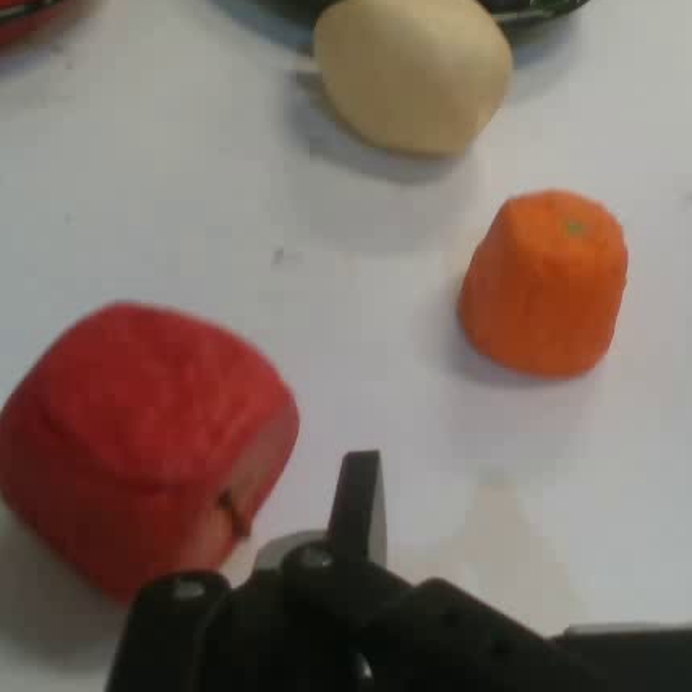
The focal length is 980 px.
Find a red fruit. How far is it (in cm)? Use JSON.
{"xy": [143, 443], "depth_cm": 23.2}
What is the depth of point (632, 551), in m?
0.313
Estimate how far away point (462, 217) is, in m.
0.416
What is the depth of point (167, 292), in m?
0.352
